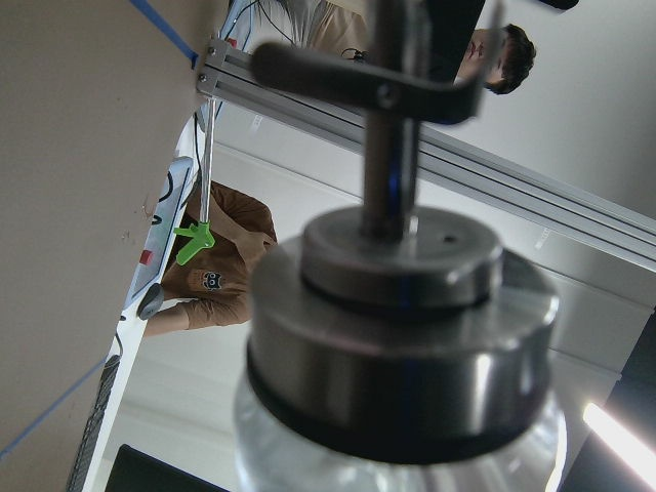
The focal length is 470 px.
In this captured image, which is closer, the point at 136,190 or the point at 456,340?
the point at 456,340

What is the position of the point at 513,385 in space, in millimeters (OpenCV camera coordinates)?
(70, 54, 180)

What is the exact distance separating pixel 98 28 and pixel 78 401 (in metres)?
0.461

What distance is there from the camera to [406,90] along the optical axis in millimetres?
153

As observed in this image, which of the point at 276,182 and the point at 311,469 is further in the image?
the point at 276,182

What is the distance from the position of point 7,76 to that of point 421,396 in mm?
255

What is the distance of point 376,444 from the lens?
6.52 inches

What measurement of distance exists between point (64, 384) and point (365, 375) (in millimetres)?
470

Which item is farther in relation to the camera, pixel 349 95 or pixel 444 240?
pixel 444 240

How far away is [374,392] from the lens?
161 millimetres

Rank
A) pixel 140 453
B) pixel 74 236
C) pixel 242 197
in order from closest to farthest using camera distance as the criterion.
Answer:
pixel 74 236 → pixel 140 453 → pixel 242 197

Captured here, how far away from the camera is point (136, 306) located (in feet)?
3.773

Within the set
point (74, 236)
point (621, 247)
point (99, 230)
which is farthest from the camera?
point (621, 247)

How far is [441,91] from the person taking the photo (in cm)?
15.8

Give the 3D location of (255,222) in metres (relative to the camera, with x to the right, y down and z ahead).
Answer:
(-0.261, -0.076, 1.683)

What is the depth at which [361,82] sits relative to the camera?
148 millimetres

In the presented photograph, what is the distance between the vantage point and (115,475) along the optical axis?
31.37 inches

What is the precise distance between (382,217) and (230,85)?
440 millimetres

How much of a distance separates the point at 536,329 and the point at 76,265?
38.8cm

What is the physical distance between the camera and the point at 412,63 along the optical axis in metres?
0.162

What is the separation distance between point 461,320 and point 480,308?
0.59 inches

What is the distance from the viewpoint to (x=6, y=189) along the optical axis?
0.278m

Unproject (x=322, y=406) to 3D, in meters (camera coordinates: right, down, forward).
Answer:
(-0.002, 0.058, 0.169)
